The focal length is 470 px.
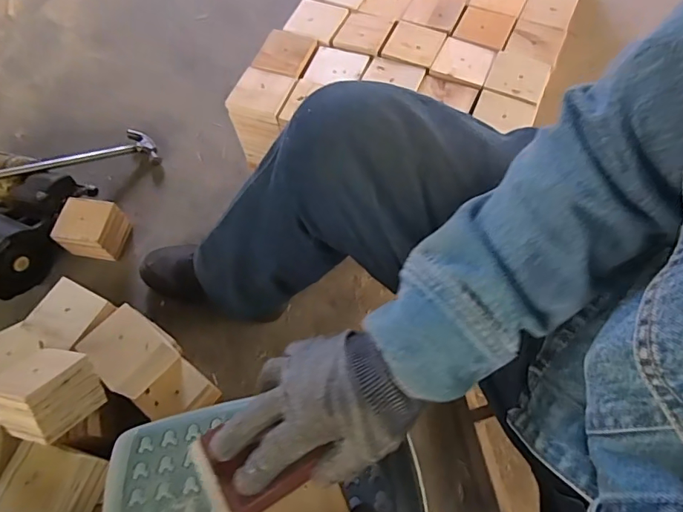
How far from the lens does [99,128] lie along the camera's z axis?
1.072 m

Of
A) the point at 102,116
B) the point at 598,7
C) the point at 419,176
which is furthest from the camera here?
the point at 598,7

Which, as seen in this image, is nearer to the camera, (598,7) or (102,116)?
(102,116)

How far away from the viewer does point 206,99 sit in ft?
3.677

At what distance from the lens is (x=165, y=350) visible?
71.3cm

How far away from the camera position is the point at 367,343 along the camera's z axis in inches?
14.11

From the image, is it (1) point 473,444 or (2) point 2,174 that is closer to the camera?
(1) point 473,444

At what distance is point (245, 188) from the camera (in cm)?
61.6

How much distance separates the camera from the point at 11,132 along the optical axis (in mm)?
1147

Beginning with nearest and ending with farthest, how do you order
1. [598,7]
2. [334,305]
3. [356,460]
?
[356,460]
[334,305]
[598,7]

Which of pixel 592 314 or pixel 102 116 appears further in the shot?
pixel 102 116

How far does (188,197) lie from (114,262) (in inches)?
7.68

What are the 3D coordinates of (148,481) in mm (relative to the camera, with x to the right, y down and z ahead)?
(-194, 227, 479)

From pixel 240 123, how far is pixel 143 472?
56.5 cm

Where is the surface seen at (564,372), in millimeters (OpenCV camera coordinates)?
(157, 82, 329)

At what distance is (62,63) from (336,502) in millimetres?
1286

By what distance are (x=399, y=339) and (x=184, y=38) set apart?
1.198 m

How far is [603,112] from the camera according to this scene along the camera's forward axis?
27.7 centimetres

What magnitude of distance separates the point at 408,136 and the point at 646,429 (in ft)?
0.950

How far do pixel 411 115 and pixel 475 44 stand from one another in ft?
1.576

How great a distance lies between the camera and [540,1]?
0.868 m

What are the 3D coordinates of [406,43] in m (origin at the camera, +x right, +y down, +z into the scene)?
(0.114, -0.370, 0.820)

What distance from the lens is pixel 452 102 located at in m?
0.780
